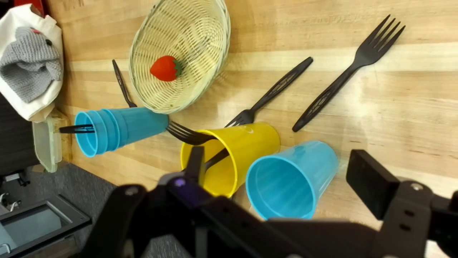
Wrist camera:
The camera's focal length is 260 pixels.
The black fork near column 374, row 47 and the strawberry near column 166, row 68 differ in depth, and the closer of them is the black fork.
